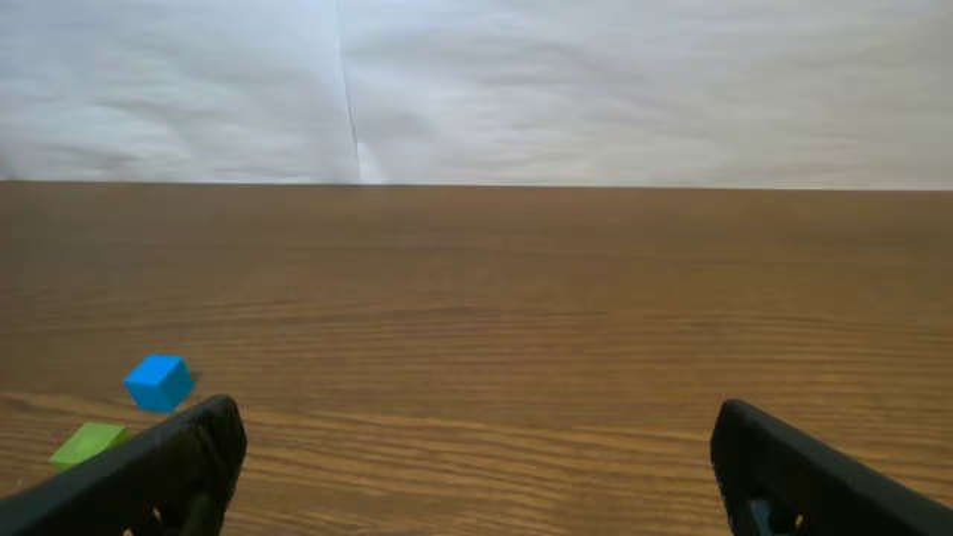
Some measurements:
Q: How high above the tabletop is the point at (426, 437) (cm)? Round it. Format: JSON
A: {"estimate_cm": 0}
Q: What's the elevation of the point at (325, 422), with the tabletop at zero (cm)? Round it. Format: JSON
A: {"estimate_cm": 0}
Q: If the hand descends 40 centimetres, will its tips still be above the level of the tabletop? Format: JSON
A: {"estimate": false}
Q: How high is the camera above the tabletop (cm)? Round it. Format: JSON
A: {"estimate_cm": 25}
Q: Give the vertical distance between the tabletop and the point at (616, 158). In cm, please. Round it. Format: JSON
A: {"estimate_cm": 4}
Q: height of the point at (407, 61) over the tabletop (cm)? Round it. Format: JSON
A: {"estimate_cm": 15}
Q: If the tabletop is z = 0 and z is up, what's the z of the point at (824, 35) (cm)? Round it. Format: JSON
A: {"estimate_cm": 17}
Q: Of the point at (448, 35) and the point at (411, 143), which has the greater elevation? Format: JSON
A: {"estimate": "point at (448, 35)"}
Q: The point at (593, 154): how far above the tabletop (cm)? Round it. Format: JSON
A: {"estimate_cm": 4}
